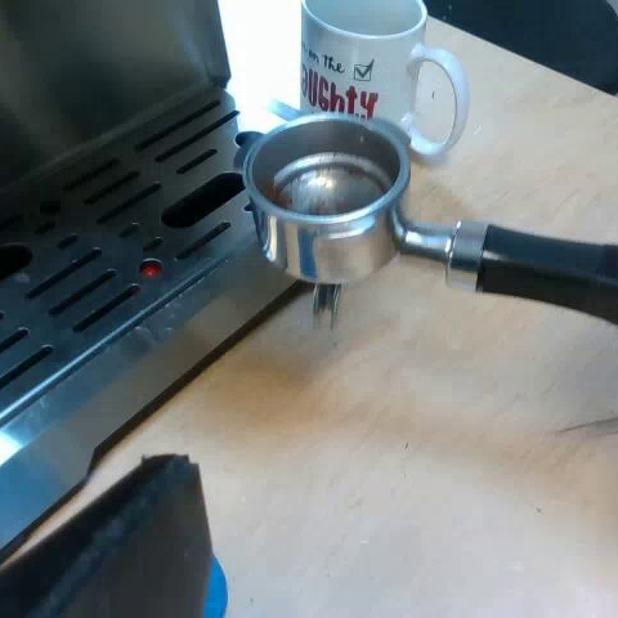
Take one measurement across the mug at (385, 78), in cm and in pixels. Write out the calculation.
Real size ≈ 10.9 cm
Opposite edges: (301, 78), (465, 78)
Size in pixels = 465 - 301 = 164 px
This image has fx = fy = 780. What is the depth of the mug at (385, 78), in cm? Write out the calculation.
Distance = focal length · real size / size in pixels = 780 · 10.9 / 164 = 51.8 cm
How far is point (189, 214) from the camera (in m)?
0.417
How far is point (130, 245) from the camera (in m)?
0.386
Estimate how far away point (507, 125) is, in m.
0.607
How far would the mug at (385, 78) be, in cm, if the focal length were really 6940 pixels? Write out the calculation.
Distance = focal length · real size / size in pixels = 6940 · 10.9 / 164 = 461.3 cm
